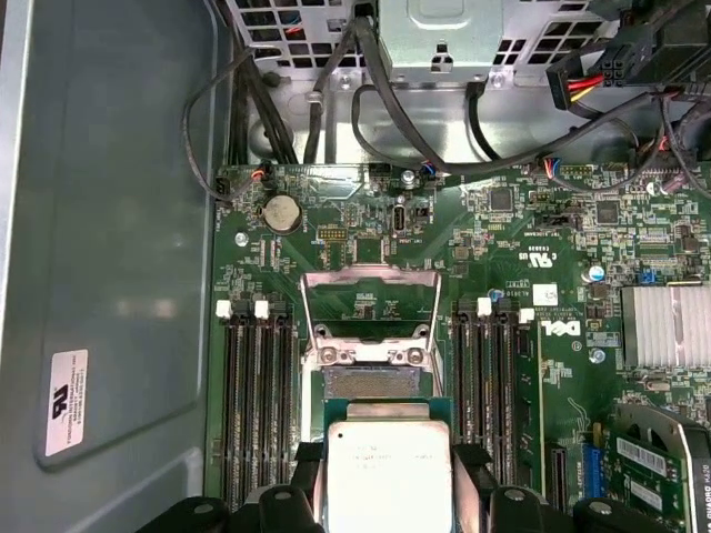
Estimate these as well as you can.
### For this image, determine the depth of the spot at (19,268). Use m.
Approx. 0.105 m

### Estimate the camera's range to the spot at (289,442). Use m.
Approx. 0.233 m

### From where the camera stands, is the spot at (612,344) or the cpu @ (388,468) closer?
The cpu @ (388,468)

### Estimate how far from the lens the spot at (472,368) is. Use m.
Approx. 0.234 m

### Would the spot at (461,331) be more than 0.11 m from the camera in this shot?
Yes

